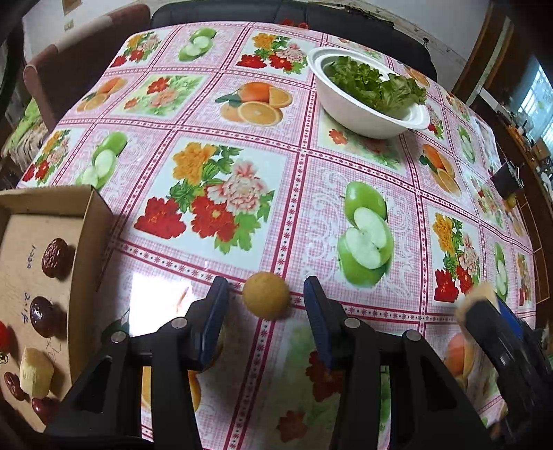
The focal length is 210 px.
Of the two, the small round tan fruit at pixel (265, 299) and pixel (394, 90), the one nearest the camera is the small round tan fruit at pixel (265, 299).
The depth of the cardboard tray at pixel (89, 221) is 95 mm.
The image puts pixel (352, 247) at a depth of 147 mm.
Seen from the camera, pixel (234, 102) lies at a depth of 202 mm.
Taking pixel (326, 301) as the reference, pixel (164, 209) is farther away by 46 mm.
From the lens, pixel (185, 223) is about 138 mm away.
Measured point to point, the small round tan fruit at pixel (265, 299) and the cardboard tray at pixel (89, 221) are 119 mm apart.
